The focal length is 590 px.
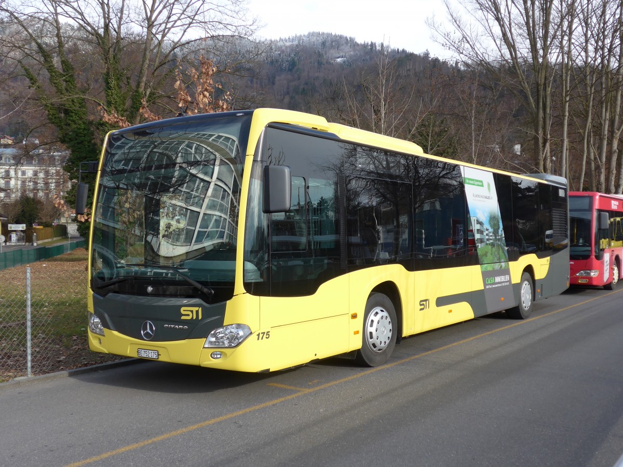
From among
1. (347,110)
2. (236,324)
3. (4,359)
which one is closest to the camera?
(236,324)

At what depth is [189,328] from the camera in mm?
6223

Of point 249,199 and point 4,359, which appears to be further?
point 4,359

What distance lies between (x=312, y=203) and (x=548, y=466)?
3.70 m

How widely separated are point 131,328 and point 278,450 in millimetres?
2556

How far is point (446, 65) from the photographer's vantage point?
1057 inches

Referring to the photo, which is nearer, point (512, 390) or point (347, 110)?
point (512, 390)

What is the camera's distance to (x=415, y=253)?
8.91m

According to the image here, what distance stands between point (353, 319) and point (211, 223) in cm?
232

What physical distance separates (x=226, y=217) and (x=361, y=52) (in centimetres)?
6339

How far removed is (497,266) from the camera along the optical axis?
37.7 ft

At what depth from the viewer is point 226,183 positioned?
6.29 metres

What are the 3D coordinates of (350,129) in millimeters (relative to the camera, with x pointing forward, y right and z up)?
(7887, 525, 1395)

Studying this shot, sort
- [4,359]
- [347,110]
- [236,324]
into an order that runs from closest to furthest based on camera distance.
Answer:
1. [236,324]
2. [4,359]
3. [347,110]

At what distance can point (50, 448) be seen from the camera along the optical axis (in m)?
4.98

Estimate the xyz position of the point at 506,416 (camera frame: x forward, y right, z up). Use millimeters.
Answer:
(5801, 1927, -1810)

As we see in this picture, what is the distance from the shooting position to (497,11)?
23.3 meters

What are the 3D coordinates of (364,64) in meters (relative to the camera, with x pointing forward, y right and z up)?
(29.19, 2.61, 8.41)

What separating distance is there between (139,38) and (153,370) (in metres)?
21.1

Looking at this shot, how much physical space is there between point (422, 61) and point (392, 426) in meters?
29.6

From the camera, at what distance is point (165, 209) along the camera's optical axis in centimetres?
654

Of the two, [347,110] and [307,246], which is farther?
[347,110]

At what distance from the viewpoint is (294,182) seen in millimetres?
6746
